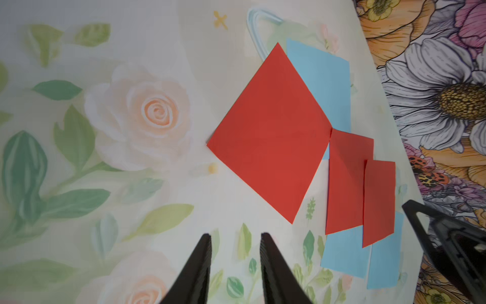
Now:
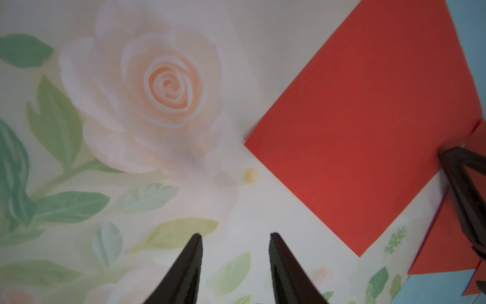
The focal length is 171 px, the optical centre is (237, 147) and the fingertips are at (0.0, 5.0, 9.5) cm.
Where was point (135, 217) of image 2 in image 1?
[129, 207]
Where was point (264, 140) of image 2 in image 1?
[219, 143]
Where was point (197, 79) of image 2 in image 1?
[175, 107]
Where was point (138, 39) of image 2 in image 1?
[139, 85]
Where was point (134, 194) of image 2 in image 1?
[130, 188]
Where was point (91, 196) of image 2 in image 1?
[94, 192]
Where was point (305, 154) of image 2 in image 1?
[245, 151]
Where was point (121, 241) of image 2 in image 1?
[116, 231]
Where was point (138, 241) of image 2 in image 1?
[131, 229]
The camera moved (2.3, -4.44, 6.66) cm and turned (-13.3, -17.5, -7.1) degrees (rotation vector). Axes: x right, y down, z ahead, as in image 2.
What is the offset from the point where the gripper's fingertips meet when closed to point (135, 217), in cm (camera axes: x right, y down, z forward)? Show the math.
Match in image 1: (129, 207)
Lens distortion: small
Without the rotation = (129, 207) rotated by (13.3, 17.5, 7.1) degrees = (192, 152)
Disparity in y = 152 - 217 = -65 px
Pixels from centre = 152 - 147 = 5 px
Depth = (focal length × move down - pixels from centre × move ahead) / disparity = (171 × (-4.44) - 5 × 6.66) / (-65) = (-759.24 - 33.3) / (-65) = -792.54 / (-65) = 12.2 cm
Right of the camera ≈ -7.3 cm
Down from the camera ≈ 4.7 cm
Offset = (right, down, depth) - fingertips = (-7.3, 4.7, 12.2) - (0.0, 5.0, 9.5) = (-7.3, -0.3, 2.7) cm
If I closed now, would that point be between the fingertips? no
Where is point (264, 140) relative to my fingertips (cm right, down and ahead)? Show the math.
Match in image 1: (219, 143)
Lens distortion: small
Without the rotation = (219, 143) rotated by (13.3, 17.5, 7.1) degrees = (275, 103)
Disparity in y = 103 - 140 = -37 px
Pixels from centre = 103 - 147 = -44 px
Depth = (focal length × move down - pixels from centre × move ahead) / disparity = (171 × (-4.44) - (-44) × 6.66) / (-37) = (-759.24 - (-293.04)) / (-37) = -466.2 / (-37) = 12.6 cm
Right of the camera = (x - centre x) × depth / focal length = (264 - 237) × 12.6 / 171 = 2.0 cm
Down from the camera = (y - centre y) × depth / focal length = (140 - 147) × 12.6 / 171 = -0.5 cm
Offset = (right, down, depth) - fingertips = (2.0, -0.5, 12.6) - (0.0, 5.0, 9.5) = (2.0, -5.5, 3.1) cm
If I closed now, would that point be between the fingertips? no
